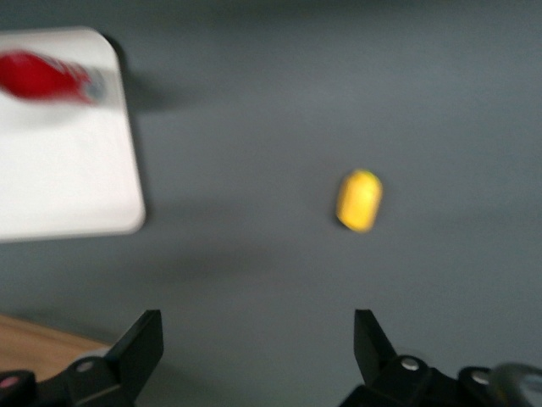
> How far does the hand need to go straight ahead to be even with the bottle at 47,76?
Roughly 197 millimetres ahead of the tips.
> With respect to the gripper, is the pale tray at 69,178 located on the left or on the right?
It's left for the pale tray at 69,178.
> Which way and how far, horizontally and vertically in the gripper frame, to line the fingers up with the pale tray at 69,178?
Go 284 millimetres left and 50 millimetres up.
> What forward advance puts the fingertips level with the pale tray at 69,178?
It's 312 millimetres.
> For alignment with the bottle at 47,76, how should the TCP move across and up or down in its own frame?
It's 225 millimetres left and 160 millimetres up in the gripper's frame.
